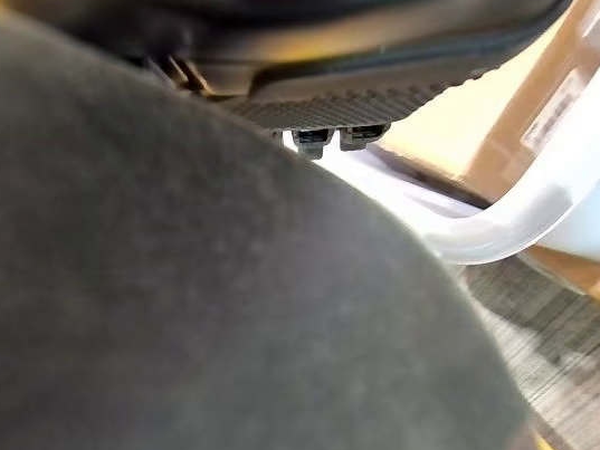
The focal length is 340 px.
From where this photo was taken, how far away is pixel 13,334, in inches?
1.1 in
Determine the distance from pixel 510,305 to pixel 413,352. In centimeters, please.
68.7 cm
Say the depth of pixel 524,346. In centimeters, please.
59.3 cm
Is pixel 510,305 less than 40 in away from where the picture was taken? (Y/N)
Y
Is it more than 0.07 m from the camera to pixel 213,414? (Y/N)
N
